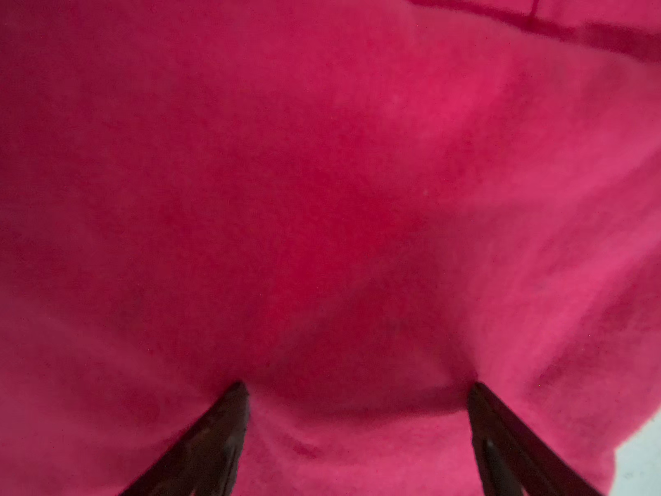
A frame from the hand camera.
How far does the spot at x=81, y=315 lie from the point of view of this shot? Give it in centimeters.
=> Roughly 9.1 centimeters from the viewpoint.
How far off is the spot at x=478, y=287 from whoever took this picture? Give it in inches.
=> Somewhere near 3.5 inches.
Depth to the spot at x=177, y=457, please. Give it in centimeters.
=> It's roughly 6.9 centimeters from the lens.
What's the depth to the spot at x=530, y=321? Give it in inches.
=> Roughly 3.6 inches from the viewpoint.
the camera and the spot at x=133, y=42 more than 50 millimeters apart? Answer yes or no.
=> yes
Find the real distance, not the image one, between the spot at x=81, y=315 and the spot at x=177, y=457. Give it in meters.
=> approx 0.052 meters
